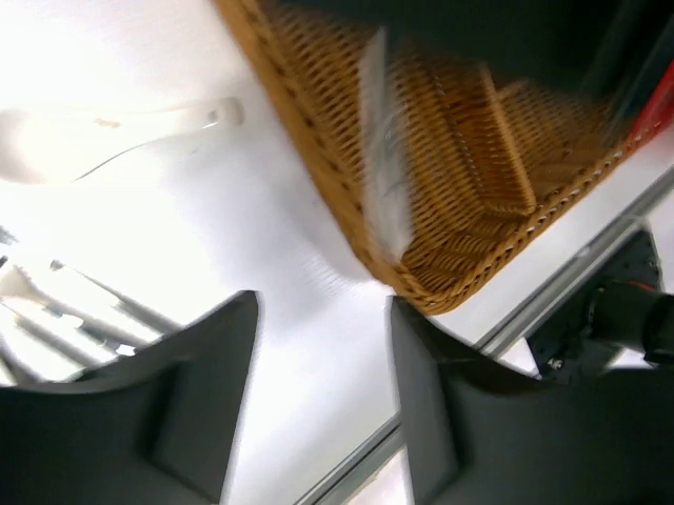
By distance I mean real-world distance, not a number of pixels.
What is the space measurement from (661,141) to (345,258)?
396 mm

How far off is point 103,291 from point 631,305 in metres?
0.444

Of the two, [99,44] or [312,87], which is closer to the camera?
[99,44]

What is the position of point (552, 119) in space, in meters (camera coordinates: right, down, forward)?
(0.190, -0.121, 0.362)

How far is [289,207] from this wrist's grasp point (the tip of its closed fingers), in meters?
0.150

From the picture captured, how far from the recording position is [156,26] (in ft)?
0.777

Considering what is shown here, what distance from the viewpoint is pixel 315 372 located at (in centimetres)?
31.8

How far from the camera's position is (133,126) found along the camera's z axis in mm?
237

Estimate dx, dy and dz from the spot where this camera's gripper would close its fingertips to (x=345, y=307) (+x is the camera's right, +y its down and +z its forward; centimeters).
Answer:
(1.3, 2.3, 17.0)

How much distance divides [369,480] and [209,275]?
224 mm

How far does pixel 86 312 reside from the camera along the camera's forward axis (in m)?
0.246

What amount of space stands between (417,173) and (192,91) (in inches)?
6.67

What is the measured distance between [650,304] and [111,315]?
1.464 ft

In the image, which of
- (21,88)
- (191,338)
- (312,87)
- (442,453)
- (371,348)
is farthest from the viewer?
(371,348)

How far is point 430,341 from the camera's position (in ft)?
0.316

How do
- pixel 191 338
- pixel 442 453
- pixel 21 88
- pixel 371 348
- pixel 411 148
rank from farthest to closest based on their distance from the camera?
pixel 371 348, pixel 411 148, pixel 21 88, pixel 191 338, pixel 442 453

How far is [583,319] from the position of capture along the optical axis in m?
0.422

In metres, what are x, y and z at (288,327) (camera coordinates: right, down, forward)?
(-0.036, 0.052, 0.302)

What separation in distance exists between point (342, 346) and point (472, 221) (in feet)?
0.483

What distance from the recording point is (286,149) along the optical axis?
11.03 inches

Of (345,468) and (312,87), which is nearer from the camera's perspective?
(312,87)

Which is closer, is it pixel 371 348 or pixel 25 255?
pixel 25 255

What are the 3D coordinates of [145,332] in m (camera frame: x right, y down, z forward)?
(-0.122, 0.049, 0.262)

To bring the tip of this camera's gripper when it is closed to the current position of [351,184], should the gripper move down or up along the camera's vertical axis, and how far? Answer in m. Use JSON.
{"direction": "up", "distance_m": 0.058}

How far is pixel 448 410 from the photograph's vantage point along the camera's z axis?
6.9 centimetres

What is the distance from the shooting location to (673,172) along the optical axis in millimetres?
465

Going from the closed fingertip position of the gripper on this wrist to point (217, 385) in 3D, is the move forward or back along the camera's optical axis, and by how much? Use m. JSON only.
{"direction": "back", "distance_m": 0.046}
